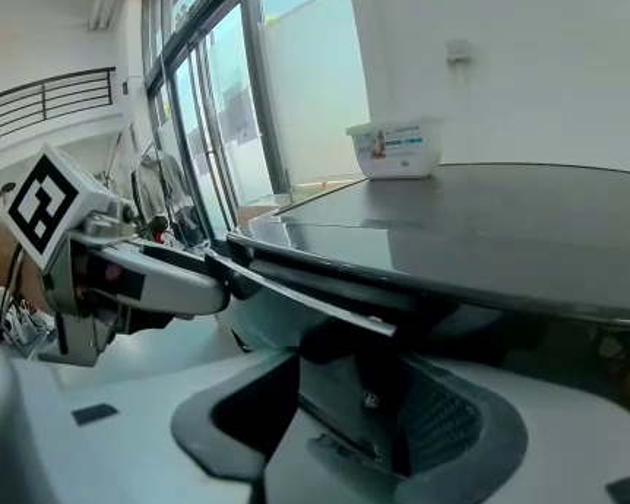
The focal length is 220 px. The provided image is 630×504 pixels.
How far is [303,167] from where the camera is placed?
4.857ft

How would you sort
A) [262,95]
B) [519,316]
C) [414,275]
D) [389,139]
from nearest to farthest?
[519,316], [414,275], [389,139], [262,95]

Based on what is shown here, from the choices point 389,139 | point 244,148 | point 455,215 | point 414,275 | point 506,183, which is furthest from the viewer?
point 244,148

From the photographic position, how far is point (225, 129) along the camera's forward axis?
6.065 feet

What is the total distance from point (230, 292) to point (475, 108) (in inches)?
35.18

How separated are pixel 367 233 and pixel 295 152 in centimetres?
151.4

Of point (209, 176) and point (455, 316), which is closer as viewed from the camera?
point (455, 316)

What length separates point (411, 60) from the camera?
600mm

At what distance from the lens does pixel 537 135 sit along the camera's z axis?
0.453m

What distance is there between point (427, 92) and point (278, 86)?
1.119 m

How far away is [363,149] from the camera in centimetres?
34.5

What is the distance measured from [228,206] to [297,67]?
1483 mm

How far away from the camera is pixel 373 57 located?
66.1 cm

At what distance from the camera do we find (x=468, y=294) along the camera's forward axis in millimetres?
68

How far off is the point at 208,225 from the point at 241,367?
2.989 m

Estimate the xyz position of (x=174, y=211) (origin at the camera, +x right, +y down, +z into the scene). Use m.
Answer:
(-1.724, -0.480, 2.513)

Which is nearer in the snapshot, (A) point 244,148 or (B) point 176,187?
(A) point 244,148

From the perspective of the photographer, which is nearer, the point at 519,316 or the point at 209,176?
the point at 519,316

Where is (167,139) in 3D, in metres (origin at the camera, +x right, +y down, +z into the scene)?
(-2.119, -1.533, 2.672)

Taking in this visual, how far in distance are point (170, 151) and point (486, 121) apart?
11.482 feet

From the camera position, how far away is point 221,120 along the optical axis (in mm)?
1838

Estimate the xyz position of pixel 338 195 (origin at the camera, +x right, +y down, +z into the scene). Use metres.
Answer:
(0.025, -0.064, 0.240)

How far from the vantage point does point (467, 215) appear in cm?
11.3
